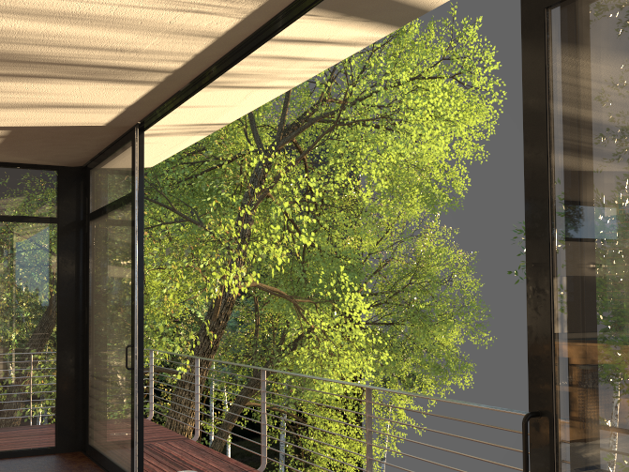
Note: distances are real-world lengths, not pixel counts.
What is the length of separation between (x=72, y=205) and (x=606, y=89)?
20.4 feet

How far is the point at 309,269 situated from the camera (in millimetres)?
15128

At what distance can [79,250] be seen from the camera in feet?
24.2

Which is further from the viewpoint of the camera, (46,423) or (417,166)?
(417,166)

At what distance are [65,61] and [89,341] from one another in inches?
146

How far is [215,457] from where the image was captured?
22.4ft

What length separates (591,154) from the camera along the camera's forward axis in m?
1.87

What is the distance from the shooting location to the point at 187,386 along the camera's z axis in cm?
1067

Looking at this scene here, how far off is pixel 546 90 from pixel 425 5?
190 cm

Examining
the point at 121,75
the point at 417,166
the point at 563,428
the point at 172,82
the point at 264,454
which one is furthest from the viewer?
the point at 417,166

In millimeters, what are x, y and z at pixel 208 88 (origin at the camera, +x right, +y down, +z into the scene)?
(-613, -855, 4892)

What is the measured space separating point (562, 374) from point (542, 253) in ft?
0.97

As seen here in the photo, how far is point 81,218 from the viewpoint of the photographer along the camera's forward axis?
7415mm

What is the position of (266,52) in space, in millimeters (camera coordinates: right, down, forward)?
(-236, -918, 4195)

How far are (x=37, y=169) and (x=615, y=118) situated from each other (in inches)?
248

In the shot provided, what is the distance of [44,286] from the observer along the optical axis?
7242 mm

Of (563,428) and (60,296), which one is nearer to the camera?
(563,428)

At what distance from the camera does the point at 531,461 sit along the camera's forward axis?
2.00m

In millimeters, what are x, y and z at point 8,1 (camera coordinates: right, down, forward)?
(-1051, -807, 2942)

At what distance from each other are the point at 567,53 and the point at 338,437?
18.1 m

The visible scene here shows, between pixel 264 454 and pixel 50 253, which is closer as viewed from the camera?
pixel 264 454

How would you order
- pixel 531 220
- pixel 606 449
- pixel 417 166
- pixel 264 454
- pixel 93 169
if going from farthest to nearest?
pixel 417 166 > pixel 93 169 > pixel 264 454 > pixel 531 220 > pixel 606 449

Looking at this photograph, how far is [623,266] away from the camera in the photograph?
1.77 meters
